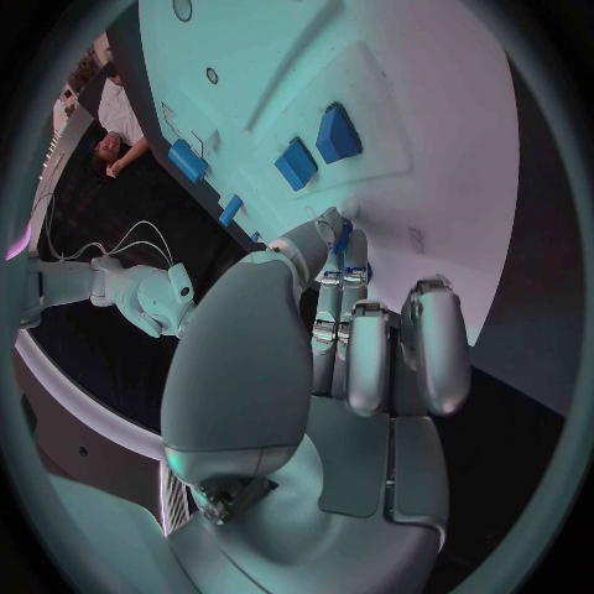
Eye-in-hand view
Query: Let me know the depth of pixel (x=385, y=224).
Result: Close to 10.7 cm.
Query: Let me know the depth of pixel (x=350, y=202).
Result: Close to 11.3 cm.
Query: Let me know the depth of pixel (x=426, y=254).
Result: Close to 9.9 cm.
